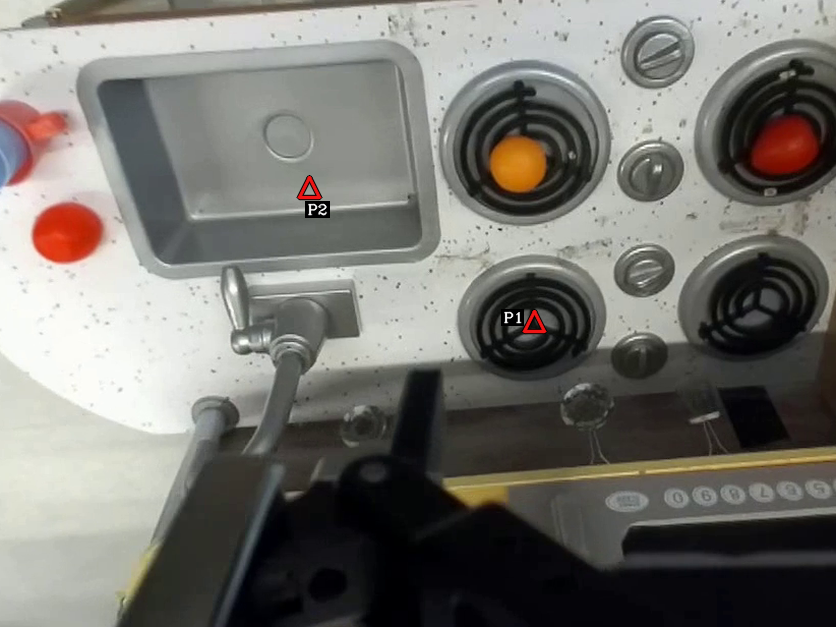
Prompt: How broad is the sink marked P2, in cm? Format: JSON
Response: {"estimate_cm": 25.4}

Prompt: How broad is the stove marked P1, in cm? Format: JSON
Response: {"estimate_cm": 13.1}

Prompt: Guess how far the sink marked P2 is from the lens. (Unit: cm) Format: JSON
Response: {"estimate_cm": 67.3}

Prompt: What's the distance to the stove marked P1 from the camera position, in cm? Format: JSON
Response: {"estimate_cm": 66.3}

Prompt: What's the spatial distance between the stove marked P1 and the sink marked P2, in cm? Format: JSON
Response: {"estimate_cm": 23.6}

